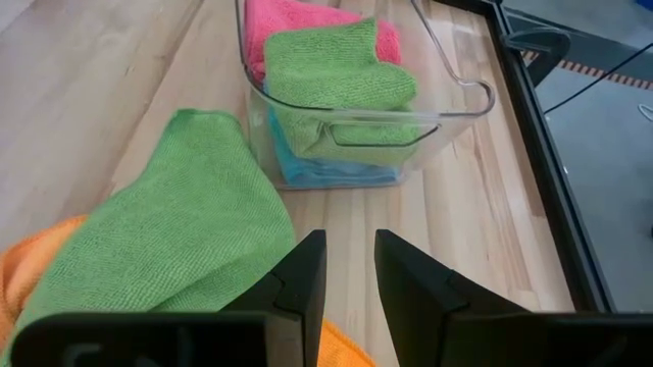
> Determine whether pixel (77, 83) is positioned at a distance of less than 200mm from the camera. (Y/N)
N.
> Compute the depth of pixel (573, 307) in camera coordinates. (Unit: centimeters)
Pixel (573, 307) has a depth from the camera of 27.8cm.
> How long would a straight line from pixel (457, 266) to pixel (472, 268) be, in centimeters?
Pixel (472, 268) lies at a distance from pixel (457, 266) of about 1.4cm.
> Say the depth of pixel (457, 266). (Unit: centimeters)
The distance from the camera to pixel (457, 266) is 27.4cm.
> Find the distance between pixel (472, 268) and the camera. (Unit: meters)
Seen from the camera, pixel (472, 268) lies at a depth of 0.276m.
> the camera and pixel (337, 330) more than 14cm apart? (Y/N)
Y.
